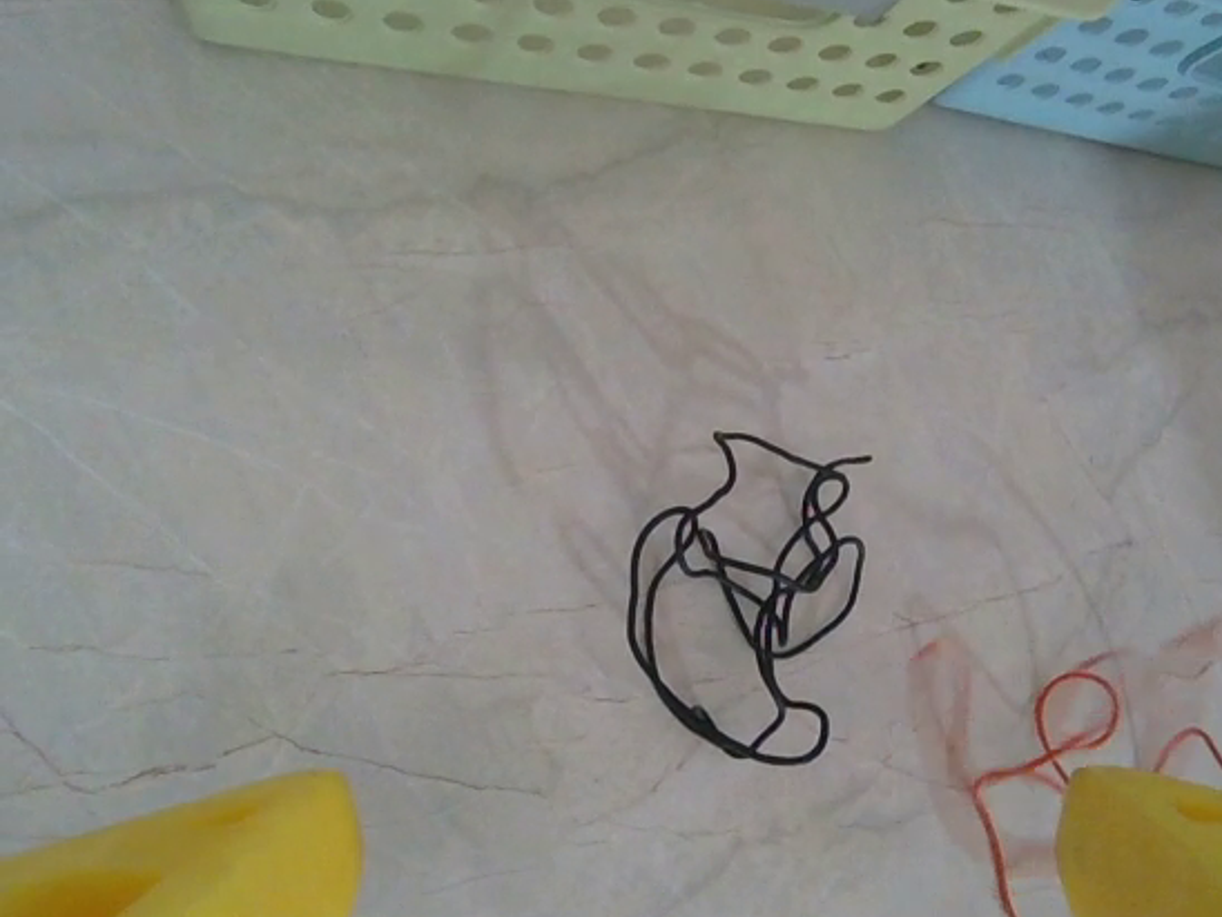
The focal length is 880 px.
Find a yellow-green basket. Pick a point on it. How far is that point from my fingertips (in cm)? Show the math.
Where the fingertips would meet: pixel (708, 816), depth ≈ 9.3 cm
Yellow-green basket: pixel (518, 14), depth ≈ 19.0 cm
Ahead = object depth − fingertip depth = 19.0 − 9.3 = 9.7 cm
Right of the fingertips ≈ -4.1 cm
Down from the fingertips ≈ -13.8 cm
Straight-line distance = √(ahead² + right² + down²) = √(9.7² + (-4.1)² + (-13.8)²) = 17.4 cm
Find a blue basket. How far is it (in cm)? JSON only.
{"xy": [1156, 79], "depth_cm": 26.6}
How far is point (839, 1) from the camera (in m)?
0.177
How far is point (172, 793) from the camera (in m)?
0.173
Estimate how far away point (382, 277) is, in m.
0.204
